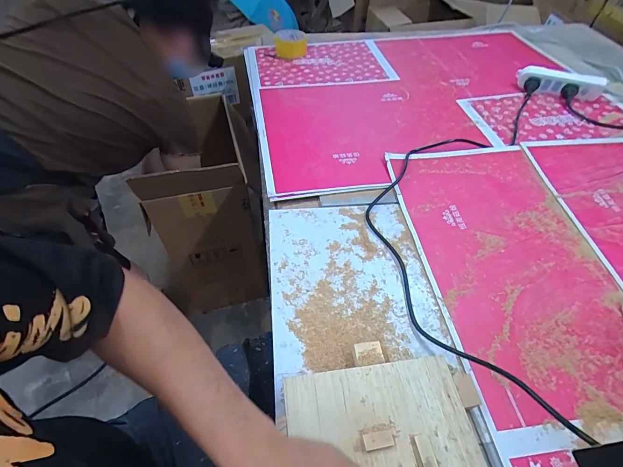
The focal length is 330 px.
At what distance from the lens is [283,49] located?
0.998m

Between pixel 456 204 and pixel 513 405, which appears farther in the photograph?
pixel 456 204

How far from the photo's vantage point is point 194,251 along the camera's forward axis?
0.996 meters

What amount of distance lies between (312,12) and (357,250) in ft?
7.844

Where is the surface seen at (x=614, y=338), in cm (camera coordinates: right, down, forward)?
(44.3, 15.4, 48.7)

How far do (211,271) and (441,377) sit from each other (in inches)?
32.45

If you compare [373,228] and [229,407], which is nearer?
[229,407]

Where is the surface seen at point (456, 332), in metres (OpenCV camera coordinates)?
(0.214, 0.145, 0.490)

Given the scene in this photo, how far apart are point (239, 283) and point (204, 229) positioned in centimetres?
28.9

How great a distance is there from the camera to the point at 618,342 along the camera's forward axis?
1.585 feet

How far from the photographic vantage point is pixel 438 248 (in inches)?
22.81

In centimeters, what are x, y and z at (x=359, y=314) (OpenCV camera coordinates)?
(7.2, 12.1, 50.1)

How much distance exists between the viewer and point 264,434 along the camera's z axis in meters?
0.292

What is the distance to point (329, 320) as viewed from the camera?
494 mm

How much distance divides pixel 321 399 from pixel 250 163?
88.2 centimetres

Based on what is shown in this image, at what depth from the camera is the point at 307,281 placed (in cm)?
53.4

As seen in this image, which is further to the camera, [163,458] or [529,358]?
[529,358]

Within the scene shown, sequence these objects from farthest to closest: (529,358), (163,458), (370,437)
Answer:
(529,358) > (163,458) > (370,437)

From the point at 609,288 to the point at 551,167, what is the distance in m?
0.288

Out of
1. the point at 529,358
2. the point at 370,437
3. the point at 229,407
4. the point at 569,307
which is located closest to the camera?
the point at 229,407

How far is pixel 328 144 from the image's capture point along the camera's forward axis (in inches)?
28.93

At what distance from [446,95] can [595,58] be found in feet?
2.009

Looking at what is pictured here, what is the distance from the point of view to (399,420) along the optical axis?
0.385m
